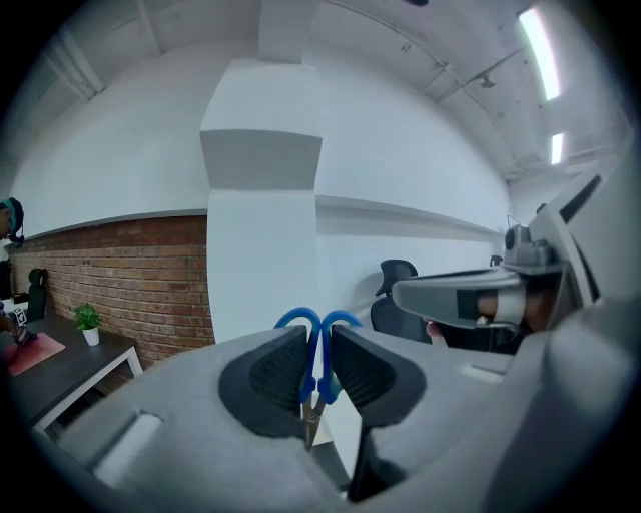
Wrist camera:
What's the camera depth reading for pixel <361, 293>? In metres, please. A rough figure will do. Format: JSON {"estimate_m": 0.85}
What's the camera depth reading for pixel <217, 211>? In metres, please. A rough figure will do. Format: JSON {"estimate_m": 0.49}
What's the camera depth reading for pixel <359, 122>? In metres, please. A rough figure will do. Format: JSON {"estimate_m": 0.69}
What's the camera depth reading for pixel <208, 134>? In metres, please. A rough figure will do. Format: JSON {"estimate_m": 0.34}
What's the camera depth reading for pixel <328, 264>? In metres, please. A rough figure will do. Format: JSON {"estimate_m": 0.80}
